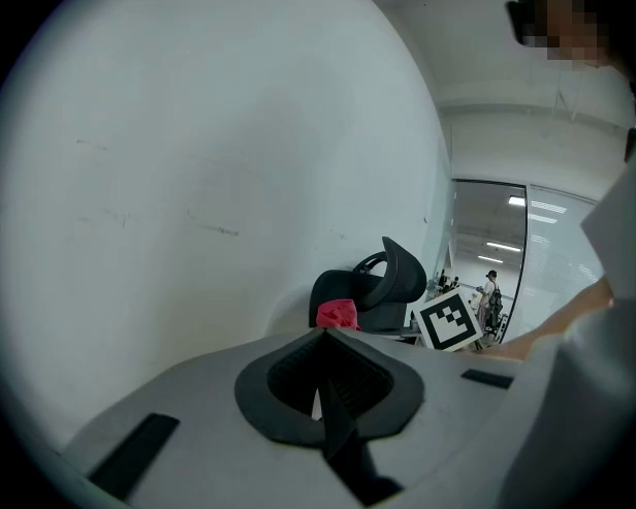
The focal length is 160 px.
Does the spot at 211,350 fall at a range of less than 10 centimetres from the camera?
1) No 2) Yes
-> 1
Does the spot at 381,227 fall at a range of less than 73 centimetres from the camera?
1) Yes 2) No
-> 1
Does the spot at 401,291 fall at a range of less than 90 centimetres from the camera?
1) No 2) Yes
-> 2
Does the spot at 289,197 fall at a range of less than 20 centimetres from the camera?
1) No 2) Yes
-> 1
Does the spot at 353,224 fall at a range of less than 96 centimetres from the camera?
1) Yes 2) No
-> 1
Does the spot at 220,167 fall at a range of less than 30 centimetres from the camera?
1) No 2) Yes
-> 2
